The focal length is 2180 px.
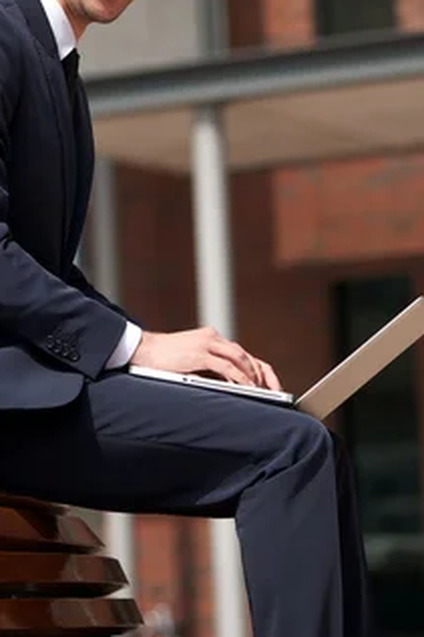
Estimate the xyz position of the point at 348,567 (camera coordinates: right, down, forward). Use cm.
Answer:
(23, 42, 368)

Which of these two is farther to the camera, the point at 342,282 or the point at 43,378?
the point at 342,282

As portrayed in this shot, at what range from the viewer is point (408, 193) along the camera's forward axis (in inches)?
731

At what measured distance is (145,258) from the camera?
1947cm

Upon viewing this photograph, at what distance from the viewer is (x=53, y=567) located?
11.6ft

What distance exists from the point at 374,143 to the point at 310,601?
12997 millimetres

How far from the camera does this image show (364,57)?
43.3ft

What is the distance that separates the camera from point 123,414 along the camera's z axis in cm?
361

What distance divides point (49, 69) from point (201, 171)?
33.5 ft

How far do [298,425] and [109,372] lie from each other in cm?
34

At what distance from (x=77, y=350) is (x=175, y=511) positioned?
1.10ft

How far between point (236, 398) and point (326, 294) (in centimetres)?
1537

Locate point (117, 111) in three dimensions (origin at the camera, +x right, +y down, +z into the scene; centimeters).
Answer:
(-60, -132, 1386)

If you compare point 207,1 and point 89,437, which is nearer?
point 89,437

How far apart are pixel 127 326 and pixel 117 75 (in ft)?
33.6

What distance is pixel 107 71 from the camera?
13998 mm

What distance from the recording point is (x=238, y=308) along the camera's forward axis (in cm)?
1917

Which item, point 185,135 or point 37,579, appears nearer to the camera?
point 37,579

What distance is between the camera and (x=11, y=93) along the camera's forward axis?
3.71 meters

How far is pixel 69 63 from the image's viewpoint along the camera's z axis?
12.8ft

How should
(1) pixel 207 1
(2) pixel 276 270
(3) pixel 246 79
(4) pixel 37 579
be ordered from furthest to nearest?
(2) pixel 276 270, (1) pixel 207 1, (3) pixel 246 79, (4) pixel 37 579

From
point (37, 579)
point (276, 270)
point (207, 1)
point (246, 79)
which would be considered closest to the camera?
point (37, 579)

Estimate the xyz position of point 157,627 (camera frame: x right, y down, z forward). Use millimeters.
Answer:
(-458, 2606, 18381)
